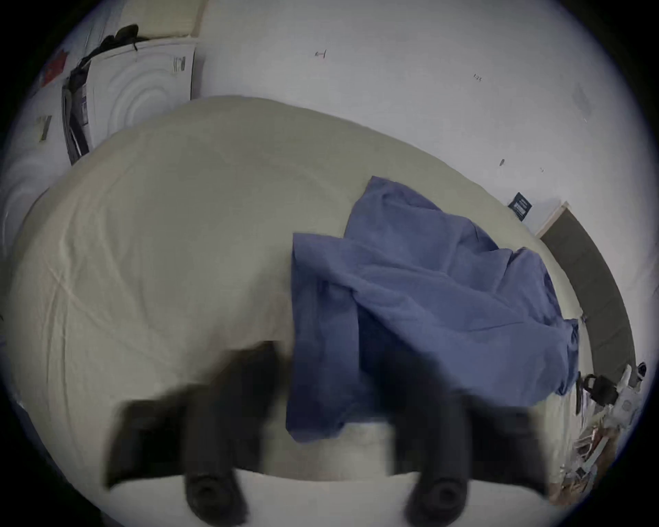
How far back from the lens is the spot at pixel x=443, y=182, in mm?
438
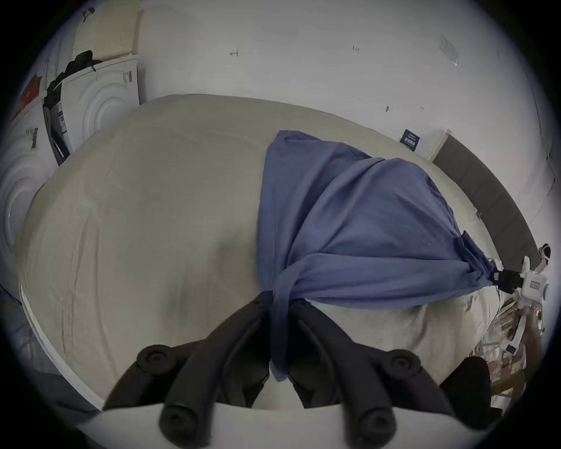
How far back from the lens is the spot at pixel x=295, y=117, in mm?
526
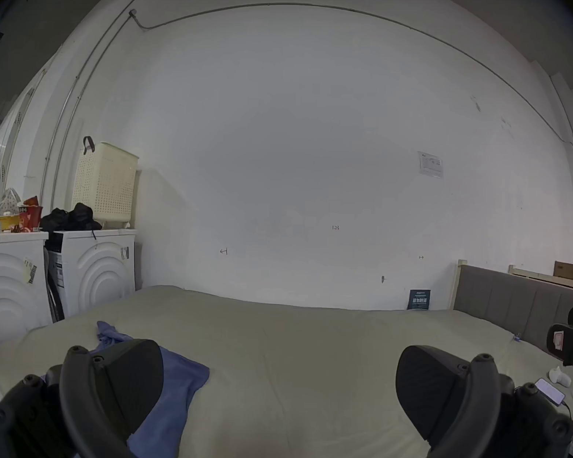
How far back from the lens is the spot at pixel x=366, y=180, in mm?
1196
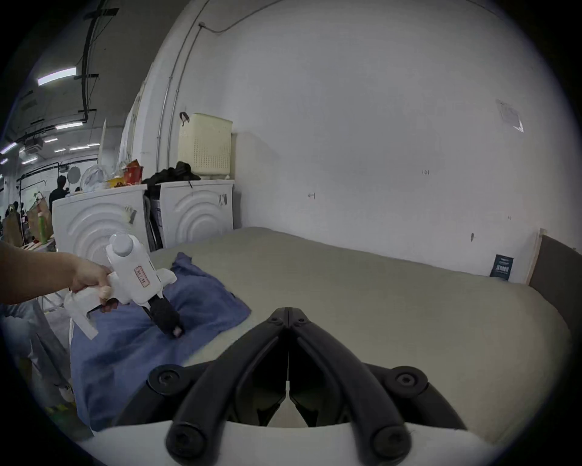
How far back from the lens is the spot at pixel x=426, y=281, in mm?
531
